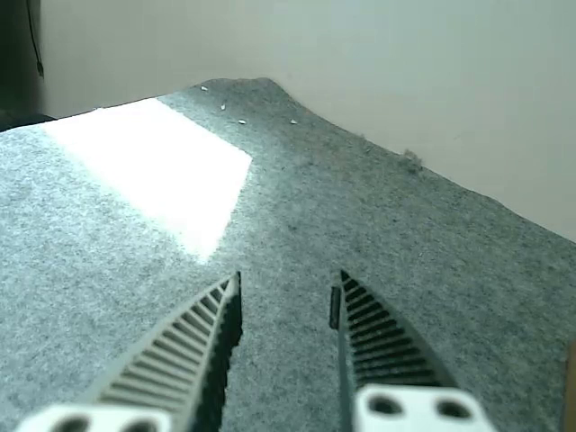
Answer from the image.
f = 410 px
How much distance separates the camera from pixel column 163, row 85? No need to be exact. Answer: about 74 centimeters
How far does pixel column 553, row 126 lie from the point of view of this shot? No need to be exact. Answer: about 39 centimeters
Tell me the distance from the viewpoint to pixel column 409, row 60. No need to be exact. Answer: about 45 centimeters
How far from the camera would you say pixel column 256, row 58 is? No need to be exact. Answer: about 58 centimeters
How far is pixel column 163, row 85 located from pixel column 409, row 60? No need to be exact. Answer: about 46 centimeters
